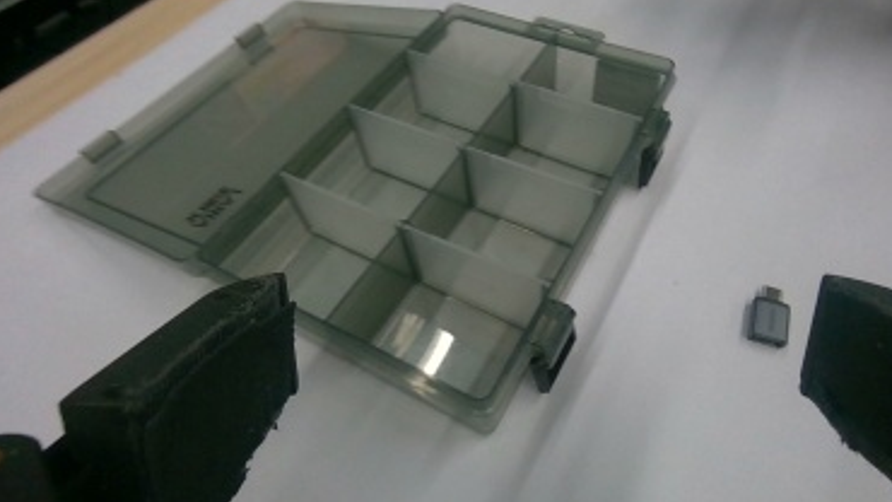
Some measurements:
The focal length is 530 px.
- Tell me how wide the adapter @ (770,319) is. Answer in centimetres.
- 1.7cm
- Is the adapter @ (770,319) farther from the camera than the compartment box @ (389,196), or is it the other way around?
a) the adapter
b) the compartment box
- b
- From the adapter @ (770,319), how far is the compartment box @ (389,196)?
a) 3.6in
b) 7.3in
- b
